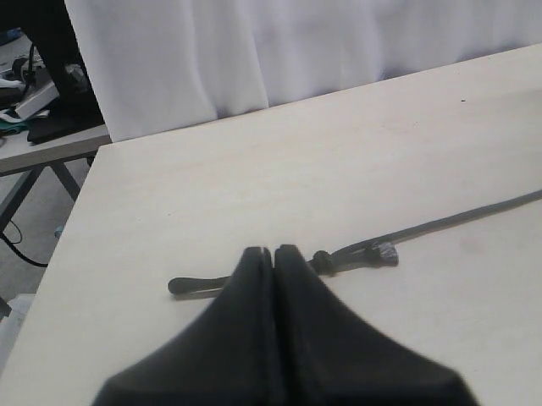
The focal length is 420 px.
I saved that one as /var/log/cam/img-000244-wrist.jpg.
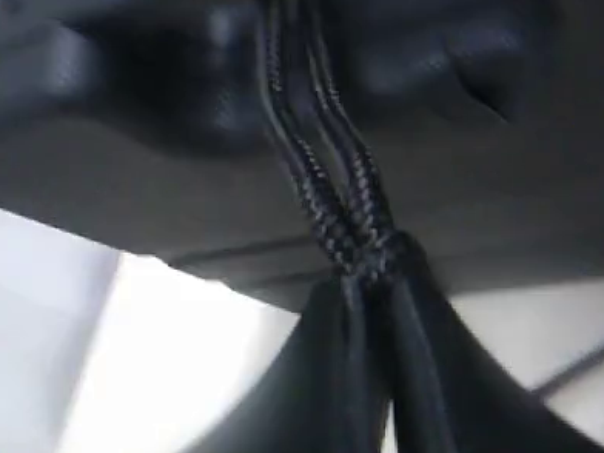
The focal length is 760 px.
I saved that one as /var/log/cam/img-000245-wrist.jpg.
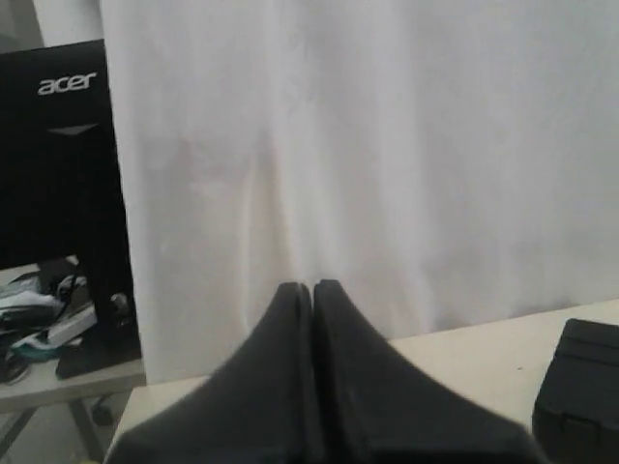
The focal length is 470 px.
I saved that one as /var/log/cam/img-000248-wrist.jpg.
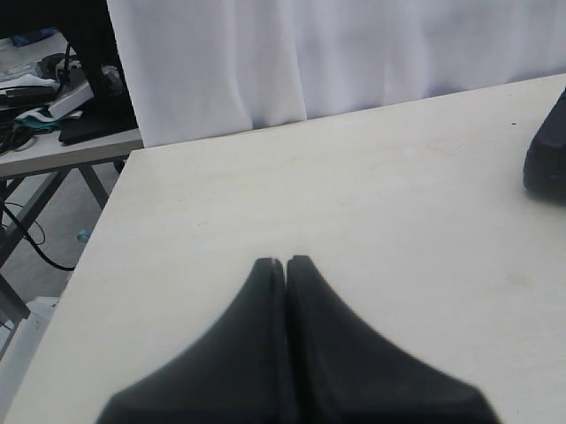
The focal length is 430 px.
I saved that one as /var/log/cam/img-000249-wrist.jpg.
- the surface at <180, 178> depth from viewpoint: 58.8 centimeters
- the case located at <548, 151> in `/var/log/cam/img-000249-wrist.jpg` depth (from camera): 39.4 centimeters
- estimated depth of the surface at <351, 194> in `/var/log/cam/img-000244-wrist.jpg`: 45.1 centimeters
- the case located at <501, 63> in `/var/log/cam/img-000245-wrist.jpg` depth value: 14.9 centimeters
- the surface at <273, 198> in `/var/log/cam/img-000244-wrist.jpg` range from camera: 47.4 centimeters
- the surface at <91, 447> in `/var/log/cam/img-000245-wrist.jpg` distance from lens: 42.4 centimeters
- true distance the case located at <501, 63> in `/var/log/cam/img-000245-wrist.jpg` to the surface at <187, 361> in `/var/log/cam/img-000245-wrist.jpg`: 29.6 centimeters
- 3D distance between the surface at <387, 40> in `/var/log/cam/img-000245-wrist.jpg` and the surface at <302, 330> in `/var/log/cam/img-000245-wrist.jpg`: 8.0 centimeters
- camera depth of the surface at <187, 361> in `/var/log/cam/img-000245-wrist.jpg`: 40.9 centimeters
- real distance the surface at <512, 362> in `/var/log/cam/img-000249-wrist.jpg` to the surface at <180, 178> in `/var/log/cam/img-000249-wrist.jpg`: 43.5 centimeters
